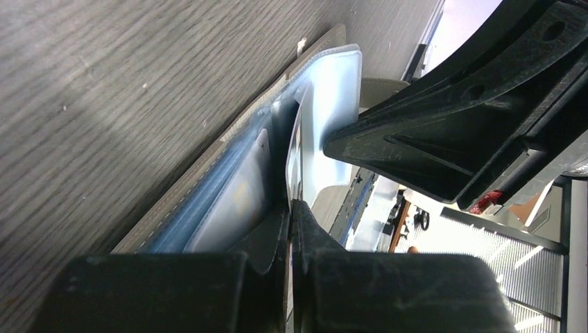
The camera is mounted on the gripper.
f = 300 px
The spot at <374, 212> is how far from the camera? I'd estimate 20.5 inches.
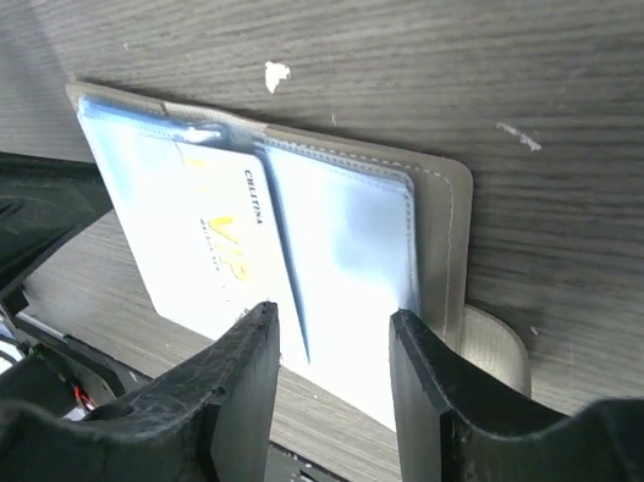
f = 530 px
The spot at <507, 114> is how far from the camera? I'd estimate 4.1 inches.
